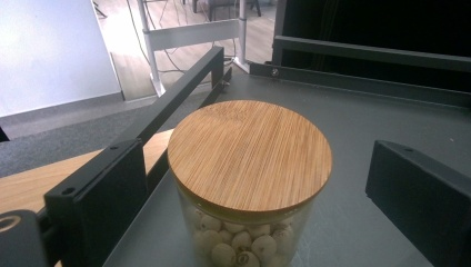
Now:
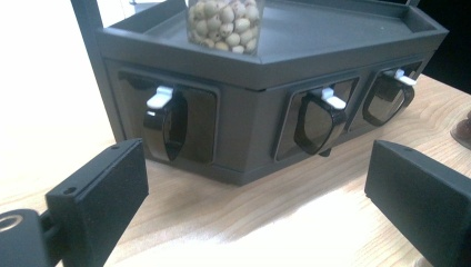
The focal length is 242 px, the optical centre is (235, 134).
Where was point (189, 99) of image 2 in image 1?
out of view
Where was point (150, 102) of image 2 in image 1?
out of view
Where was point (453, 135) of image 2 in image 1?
out of view
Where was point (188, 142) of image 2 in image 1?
out of view
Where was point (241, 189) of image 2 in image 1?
out of view
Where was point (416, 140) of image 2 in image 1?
out of view
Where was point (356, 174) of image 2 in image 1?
out of view
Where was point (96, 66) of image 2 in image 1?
out of view
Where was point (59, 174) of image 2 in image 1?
out of view
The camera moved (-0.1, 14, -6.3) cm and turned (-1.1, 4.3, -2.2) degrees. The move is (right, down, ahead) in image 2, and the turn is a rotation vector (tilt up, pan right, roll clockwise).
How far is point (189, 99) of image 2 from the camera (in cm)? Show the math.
Match in image 1: out of view, so can't triangulate
Estimated depth ≈ 17.3 cm
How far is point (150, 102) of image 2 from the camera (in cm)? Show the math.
Match in image 1: out of view, so can't triangulate
Estimated depth ≈ 15.8 cm
